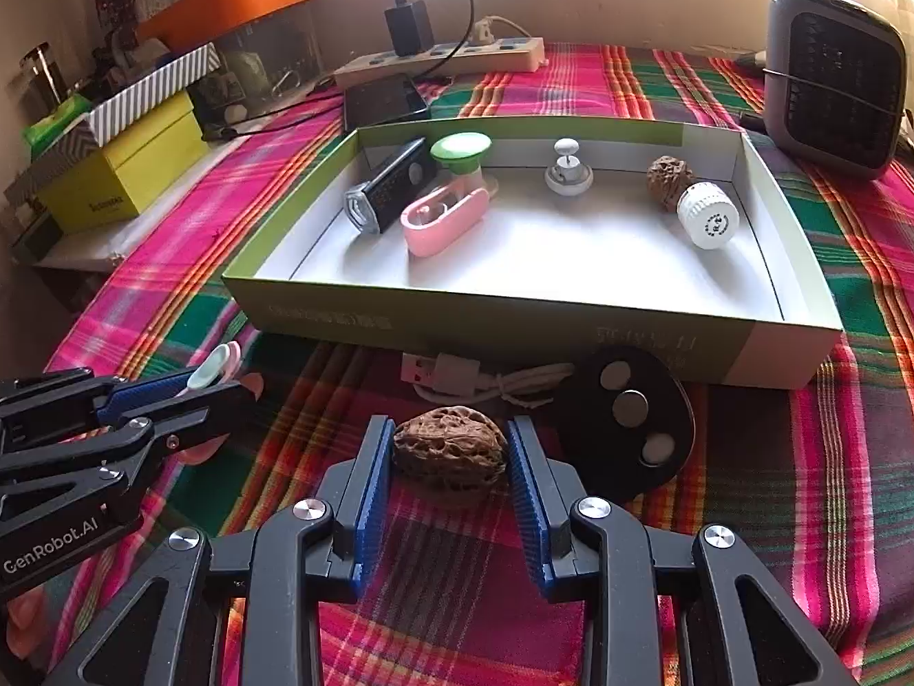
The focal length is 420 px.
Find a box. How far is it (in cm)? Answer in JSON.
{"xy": [518, 328], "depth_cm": 13.4}
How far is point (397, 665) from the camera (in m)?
0.092
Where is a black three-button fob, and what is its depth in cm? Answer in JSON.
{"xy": [628, 418], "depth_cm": 11.2}
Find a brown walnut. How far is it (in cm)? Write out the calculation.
Pixel: (451, 454)
Edges: (395, 448), (506, 448)
Size in pixels = 506 - 395 = 111 px
Physical size: about 2.9 cm
Depth = focal length * physical size / size in pixels = 420 * 2.9 / 111 = 11.0 cm
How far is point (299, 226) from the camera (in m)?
0.215
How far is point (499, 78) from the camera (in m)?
0.379
